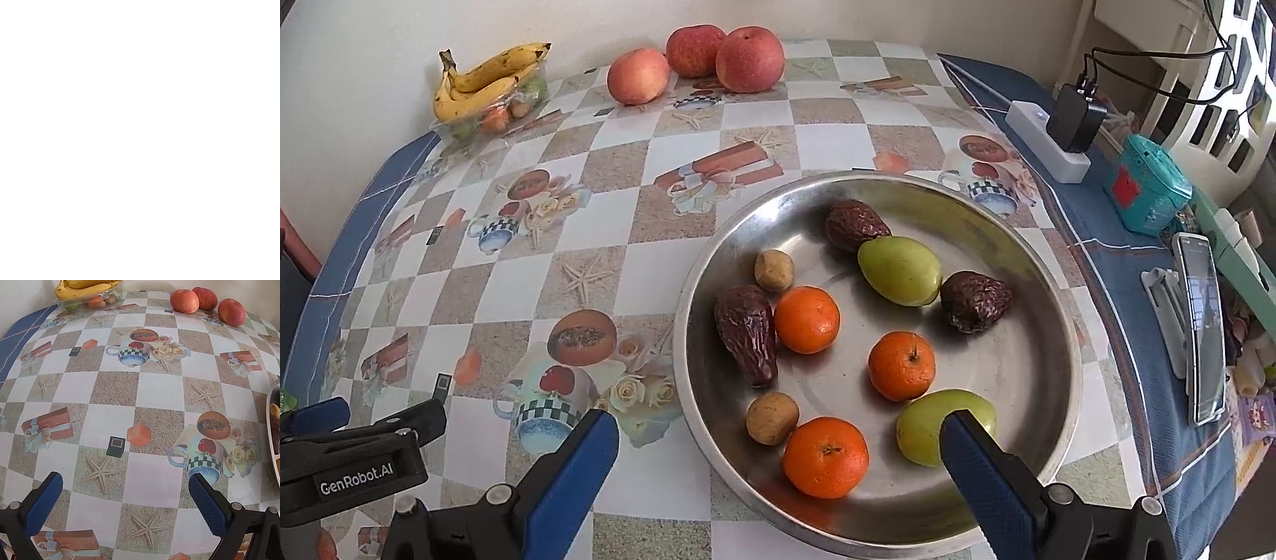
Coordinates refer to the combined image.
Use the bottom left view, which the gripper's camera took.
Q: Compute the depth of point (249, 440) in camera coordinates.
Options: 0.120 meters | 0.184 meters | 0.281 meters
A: 0.184 meters
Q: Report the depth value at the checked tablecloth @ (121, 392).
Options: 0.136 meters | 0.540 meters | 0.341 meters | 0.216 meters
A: 0.216 meters
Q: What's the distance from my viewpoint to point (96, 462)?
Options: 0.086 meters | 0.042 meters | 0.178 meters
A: 0.178 meters
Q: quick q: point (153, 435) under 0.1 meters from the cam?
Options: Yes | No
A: No
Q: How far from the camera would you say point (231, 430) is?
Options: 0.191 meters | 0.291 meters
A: 0.191 meters
